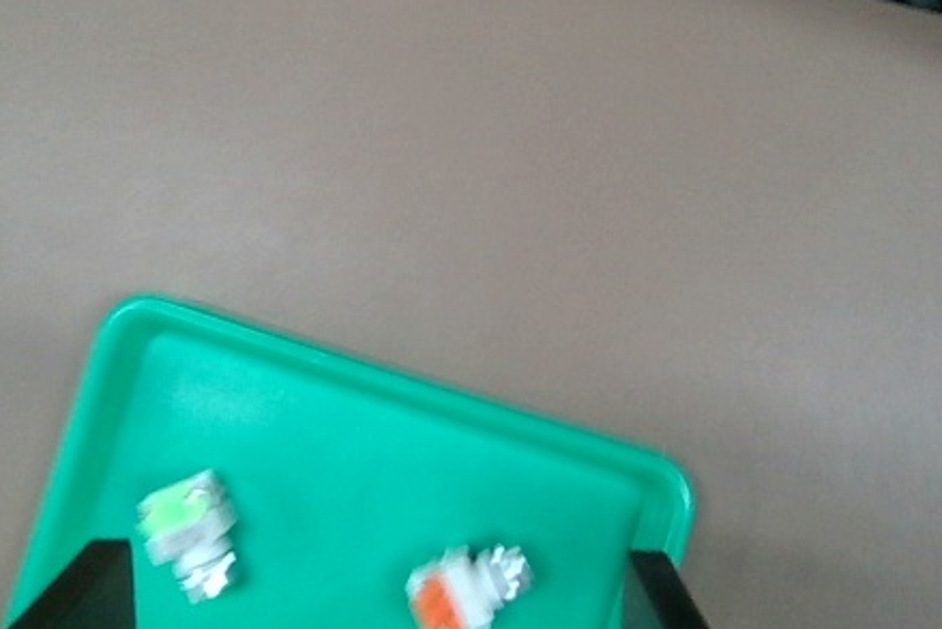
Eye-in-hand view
Operator: how far is the green tray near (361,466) in front of gripper along the direction its pointing
A. 30.0 cm
B. 48.7 cm
Robot: A. 30.0 cm
Operator: In order to align with the green tray, should the arm translate left or right?
A. right
B. left
Robot: B. left
